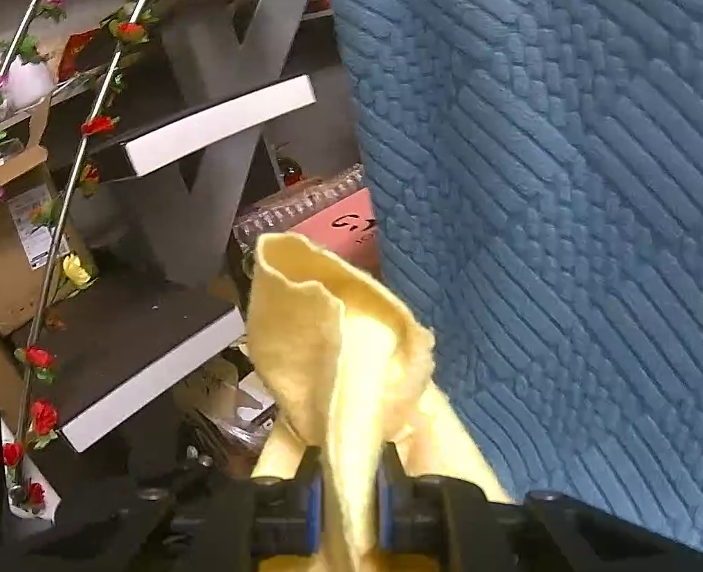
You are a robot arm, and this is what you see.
Determine whether pixel [214, 5] is positioned at a distance of less than 170 centimeters from the camera.
=> yes
Determine whether pixel [464, 383] is positioned at a distance of less than 24 centimeters from the camera.
=> no
Determine whether pixel [488, 345] is positioned at a distance of less than 20 centimeters from the camera.
=> no
Determine whether pixel [210, 280] is positioned at a distance of less than 39 centimeters from the camera.
=> no
